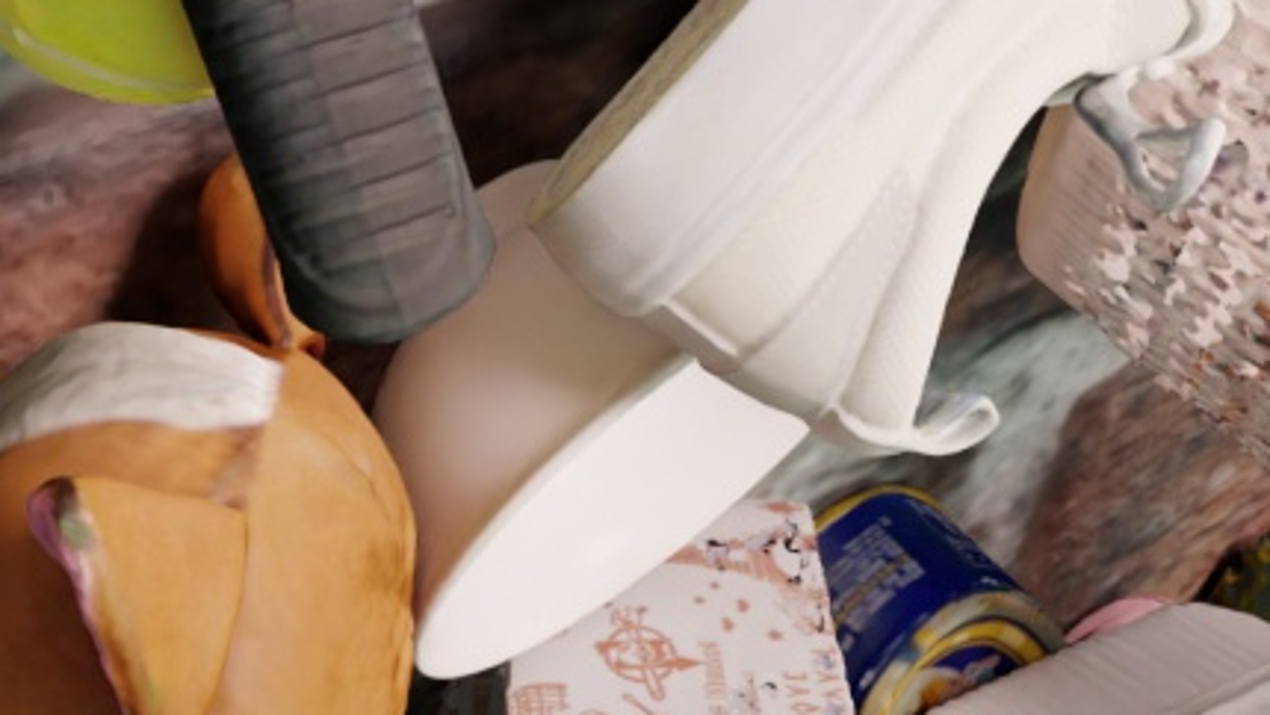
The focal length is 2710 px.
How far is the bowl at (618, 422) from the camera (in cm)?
53.8
